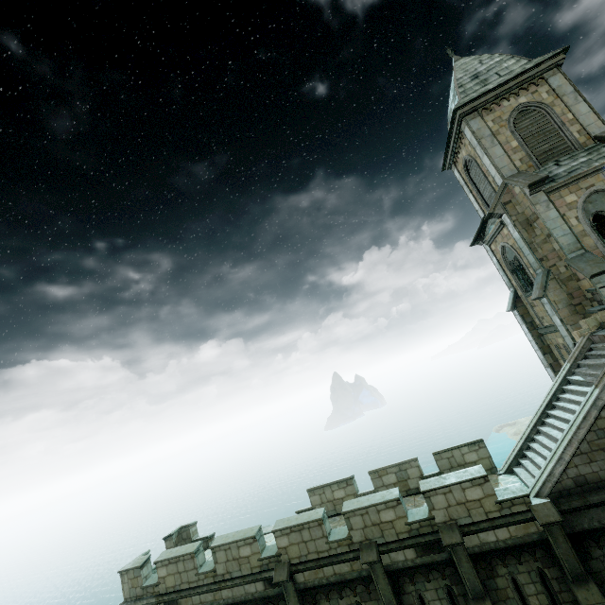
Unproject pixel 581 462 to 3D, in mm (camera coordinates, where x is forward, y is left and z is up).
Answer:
(9461, -8737, -5011)

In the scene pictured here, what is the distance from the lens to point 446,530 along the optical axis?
32.7ft

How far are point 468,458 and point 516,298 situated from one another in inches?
409

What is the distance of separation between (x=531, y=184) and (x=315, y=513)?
56.1 feet

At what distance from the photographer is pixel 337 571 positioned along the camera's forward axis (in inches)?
431

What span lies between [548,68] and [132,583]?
32.2 m

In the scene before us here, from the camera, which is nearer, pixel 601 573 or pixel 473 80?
pixel 601 573

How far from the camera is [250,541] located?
477 inches

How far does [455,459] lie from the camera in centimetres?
1324

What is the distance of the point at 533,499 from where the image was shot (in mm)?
9711

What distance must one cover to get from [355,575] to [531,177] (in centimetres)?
1829

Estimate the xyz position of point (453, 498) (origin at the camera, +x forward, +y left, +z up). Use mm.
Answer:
(10195, -5082, -6611)

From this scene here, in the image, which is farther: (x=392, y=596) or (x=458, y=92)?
(x=458, y=92)

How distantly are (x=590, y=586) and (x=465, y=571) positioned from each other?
10.5 feet

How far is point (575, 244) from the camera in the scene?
44.5 feet

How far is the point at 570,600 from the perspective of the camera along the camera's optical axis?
9.02m

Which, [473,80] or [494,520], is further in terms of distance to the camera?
[473,80]

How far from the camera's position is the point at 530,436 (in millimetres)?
12336

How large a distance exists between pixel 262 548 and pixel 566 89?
1021 inches

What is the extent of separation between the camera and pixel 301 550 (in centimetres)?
1145

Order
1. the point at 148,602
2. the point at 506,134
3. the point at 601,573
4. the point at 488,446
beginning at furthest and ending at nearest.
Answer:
the point at 488,446 > the point at 506,134 > the point at 148,602 > the point at 601,573

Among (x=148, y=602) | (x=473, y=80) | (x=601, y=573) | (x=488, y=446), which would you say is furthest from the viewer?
(x=488, y=446)

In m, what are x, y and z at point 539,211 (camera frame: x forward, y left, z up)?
(14.24, -11.15, 4.29)
